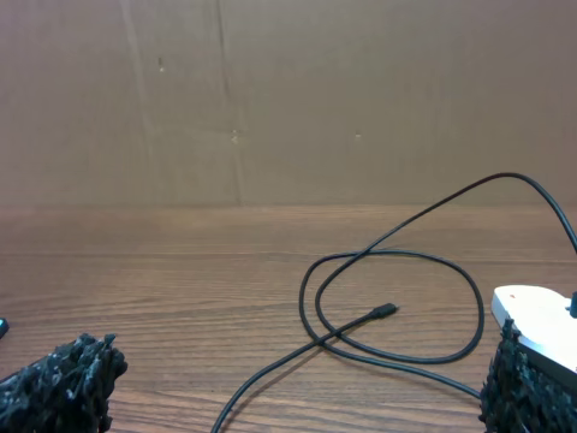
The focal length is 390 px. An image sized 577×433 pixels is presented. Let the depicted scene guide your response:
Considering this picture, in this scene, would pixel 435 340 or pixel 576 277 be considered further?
pixel 576 277

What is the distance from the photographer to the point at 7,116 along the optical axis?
657 mm

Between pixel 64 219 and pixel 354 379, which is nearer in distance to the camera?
pixel 354 379

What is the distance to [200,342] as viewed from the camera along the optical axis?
0.37 meters

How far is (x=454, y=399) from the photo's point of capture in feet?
0.95

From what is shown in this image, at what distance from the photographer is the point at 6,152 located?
0.69 metres

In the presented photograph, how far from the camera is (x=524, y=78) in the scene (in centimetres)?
52.0

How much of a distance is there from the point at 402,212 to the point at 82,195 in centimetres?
54.9

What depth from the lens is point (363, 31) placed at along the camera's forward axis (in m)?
0.53

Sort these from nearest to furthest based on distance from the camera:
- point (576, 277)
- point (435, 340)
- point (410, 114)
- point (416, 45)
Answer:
point (435, 340) < point (576, 277) < point (416, 45) < point (410, 114)

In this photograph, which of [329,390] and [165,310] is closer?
[329,390]

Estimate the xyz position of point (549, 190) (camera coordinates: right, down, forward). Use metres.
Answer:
(0.399, -0.039, 0.575)

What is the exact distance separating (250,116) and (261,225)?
168 millimetres

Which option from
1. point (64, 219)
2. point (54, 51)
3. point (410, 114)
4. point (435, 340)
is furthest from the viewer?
point (64, 219)

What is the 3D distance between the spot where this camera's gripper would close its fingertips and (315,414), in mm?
226

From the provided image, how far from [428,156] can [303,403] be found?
418mm

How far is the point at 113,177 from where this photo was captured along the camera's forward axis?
67.6 centimetres

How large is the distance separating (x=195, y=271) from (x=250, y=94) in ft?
0.90

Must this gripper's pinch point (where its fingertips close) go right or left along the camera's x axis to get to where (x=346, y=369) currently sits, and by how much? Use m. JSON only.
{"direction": "right", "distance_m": 0.045}

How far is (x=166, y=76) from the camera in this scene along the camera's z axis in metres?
0.59

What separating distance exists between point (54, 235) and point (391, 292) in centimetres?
50.7

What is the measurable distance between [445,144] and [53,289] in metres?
0.56

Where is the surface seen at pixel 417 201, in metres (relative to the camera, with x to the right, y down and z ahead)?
(0.206, -0.024, 0.612)

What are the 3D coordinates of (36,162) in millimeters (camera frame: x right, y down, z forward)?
(-434, -92, 686)

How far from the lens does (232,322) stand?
0.39 meters

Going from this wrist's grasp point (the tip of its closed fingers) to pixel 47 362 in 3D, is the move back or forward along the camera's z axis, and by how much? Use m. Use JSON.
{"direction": "back", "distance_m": 0.017}

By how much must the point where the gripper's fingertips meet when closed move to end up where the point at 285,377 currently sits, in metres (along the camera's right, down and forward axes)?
(-0.006, 0.098, 0.229)
